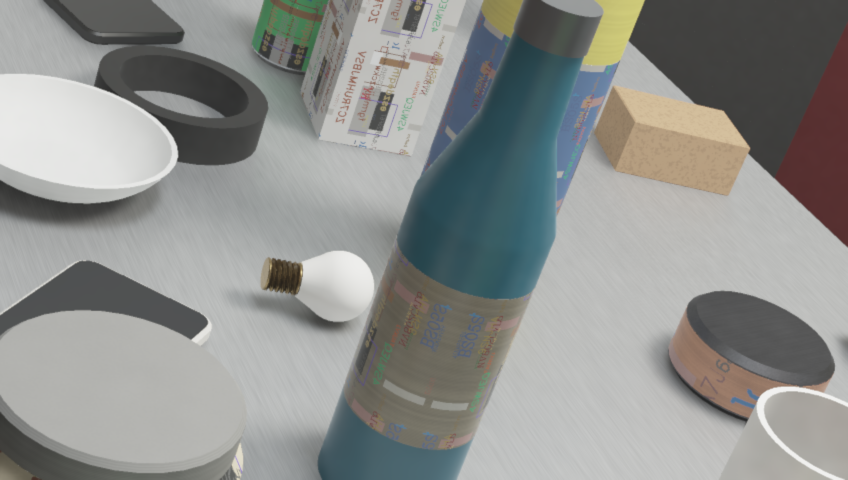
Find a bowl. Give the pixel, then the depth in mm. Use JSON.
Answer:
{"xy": [78, 141], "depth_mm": 887}

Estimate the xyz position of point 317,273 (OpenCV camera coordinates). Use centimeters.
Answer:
(-5.2, 1.6, 79.9)

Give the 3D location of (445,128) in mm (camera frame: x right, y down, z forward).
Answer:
(11, -58, 848)

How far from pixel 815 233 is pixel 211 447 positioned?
2.343 feet

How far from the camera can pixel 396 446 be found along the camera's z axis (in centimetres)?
67.4

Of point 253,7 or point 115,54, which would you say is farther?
point 253,7

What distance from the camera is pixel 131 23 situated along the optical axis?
1039 millimetres

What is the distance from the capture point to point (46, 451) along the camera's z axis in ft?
1.536

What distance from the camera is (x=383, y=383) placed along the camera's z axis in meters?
0.666

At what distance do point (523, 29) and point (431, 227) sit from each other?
0.278 ft

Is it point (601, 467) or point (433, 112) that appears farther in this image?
point (433, 112)

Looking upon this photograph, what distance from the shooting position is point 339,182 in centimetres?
95.5

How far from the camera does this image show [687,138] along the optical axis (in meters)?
1.097

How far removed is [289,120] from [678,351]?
287 millimetres

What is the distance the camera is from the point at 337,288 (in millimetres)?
796

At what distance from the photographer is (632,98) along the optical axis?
3.672 ft

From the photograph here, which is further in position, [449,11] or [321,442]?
[449,11]

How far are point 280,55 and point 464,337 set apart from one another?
1.494 feet
